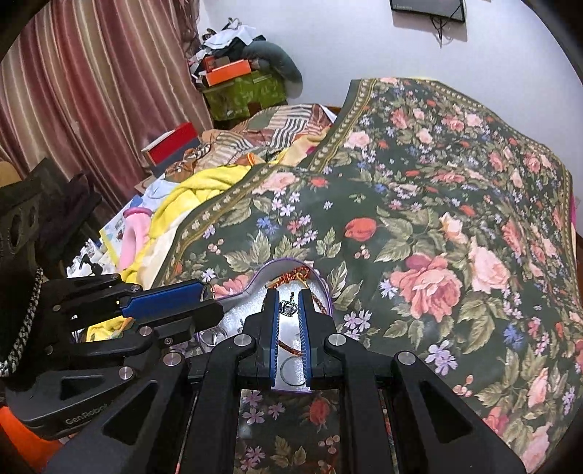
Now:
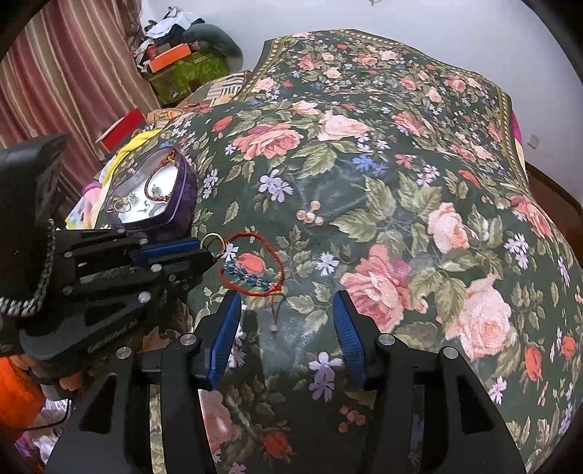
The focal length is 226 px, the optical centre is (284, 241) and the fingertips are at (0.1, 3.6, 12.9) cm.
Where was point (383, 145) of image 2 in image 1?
[517, 299]
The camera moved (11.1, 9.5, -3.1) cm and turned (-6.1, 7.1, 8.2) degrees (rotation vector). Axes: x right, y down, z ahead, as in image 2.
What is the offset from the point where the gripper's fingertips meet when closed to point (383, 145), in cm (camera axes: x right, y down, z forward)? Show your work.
Same point in image 1: (517, 299)
Lens distortion: too large to triangulate
Estimated depth: about 17.2 cm
Right of the camera: about 8.7 cm
Down from the camera: about -8.4 cm
From the fingertips = (right, down, depth) - fingertips = (8.7, -8.4, 17.2) - (0.1, 3.6, 12.9) = (8.6, -12.0, 4.3) cm
Between the fingers? no
